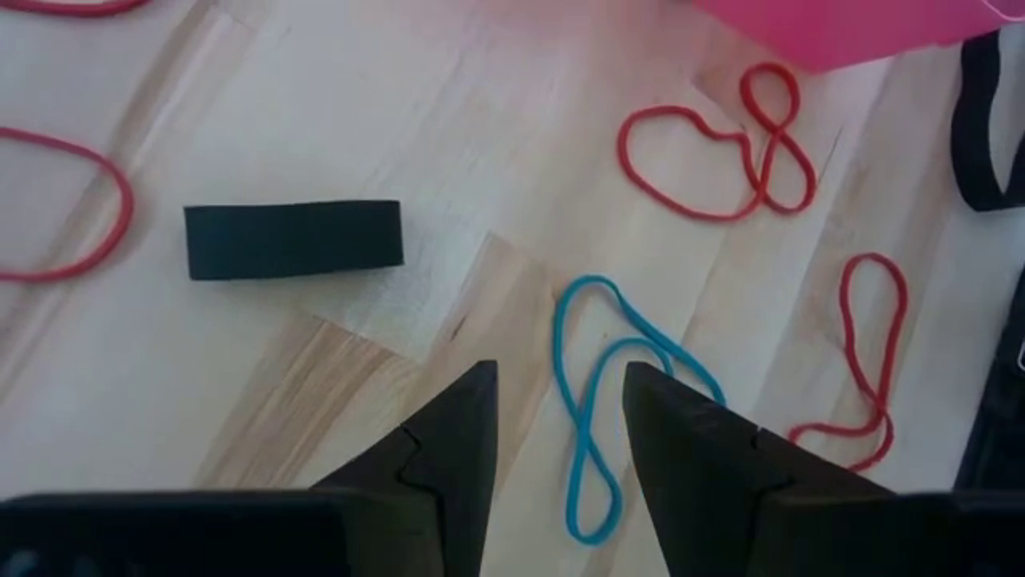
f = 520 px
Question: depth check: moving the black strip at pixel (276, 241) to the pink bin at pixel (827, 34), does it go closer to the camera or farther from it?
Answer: Farther

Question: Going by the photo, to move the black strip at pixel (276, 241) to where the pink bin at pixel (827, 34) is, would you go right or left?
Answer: Right

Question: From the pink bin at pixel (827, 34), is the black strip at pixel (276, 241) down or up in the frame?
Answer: Down

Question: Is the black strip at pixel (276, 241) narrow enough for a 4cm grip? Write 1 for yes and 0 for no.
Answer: 1

